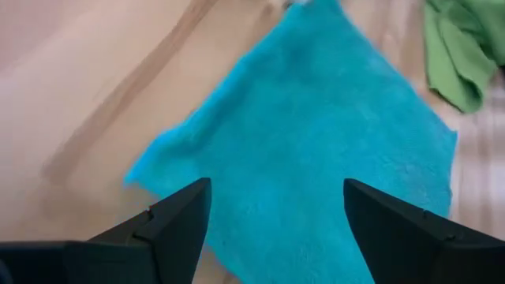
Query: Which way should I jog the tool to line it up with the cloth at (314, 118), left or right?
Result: right
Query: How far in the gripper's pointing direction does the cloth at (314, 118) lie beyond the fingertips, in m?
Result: 0.124
